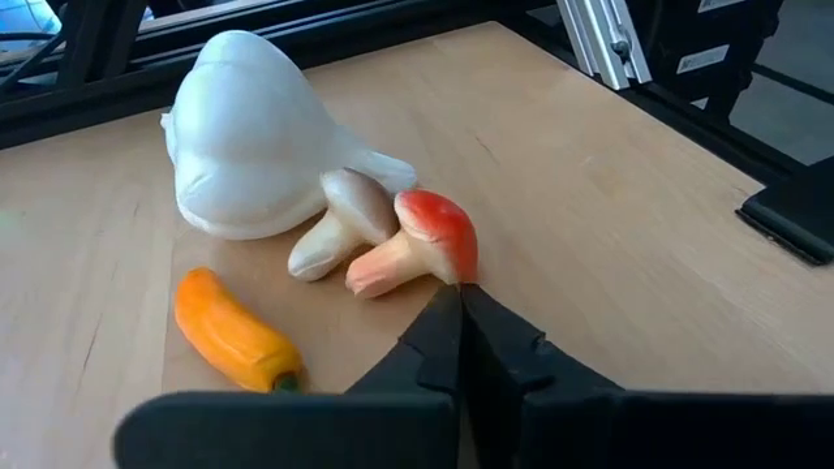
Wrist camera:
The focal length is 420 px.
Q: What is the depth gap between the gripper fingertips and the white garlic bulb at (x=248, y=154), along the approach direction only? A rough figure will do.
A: Roughly 2 centimeters ahead of the tips.
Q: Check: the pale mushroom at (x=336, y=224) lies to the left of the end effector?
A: Yes.
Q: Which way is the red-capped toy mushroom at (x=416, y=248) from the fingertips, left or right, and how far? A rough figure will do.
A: Looks like 1 centimeter to the left.
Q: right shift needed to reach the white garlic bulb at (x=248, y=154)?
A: No.
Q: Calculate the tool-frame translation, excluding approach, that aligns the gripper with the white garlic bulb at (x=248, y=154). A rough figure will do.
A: It's 6 centimeters left and 4 centimeters up in the gripper's frame.
